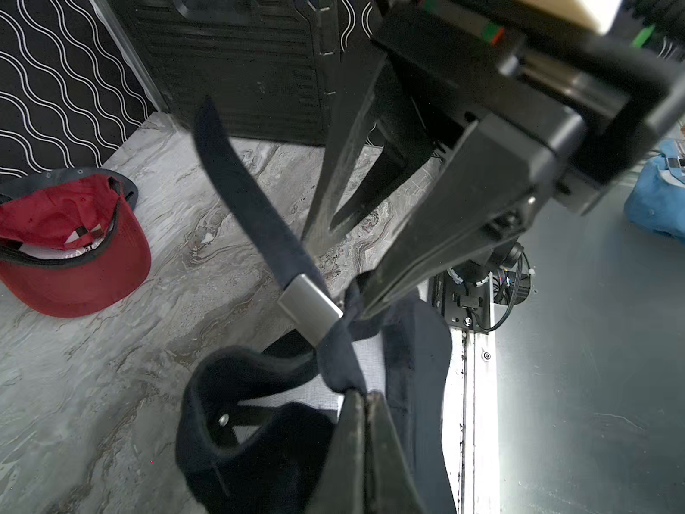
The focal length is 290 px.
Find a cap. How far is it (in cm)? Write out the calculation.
Position in the image: (76, 218)
Opposite edges: (34, 192), (81, 315)
Span in pixels = √((81 - 34)² + (315 - 192)²) = 132 px
True span ≈ 21.4 cm
Depth = focal length · true span / span in pixels = 290 · 21.4 / 132 = 47.0 cm
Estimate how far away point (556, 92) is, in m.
0.089
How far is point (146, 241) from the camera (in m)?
0.475
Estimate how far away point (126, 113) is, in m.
0.671
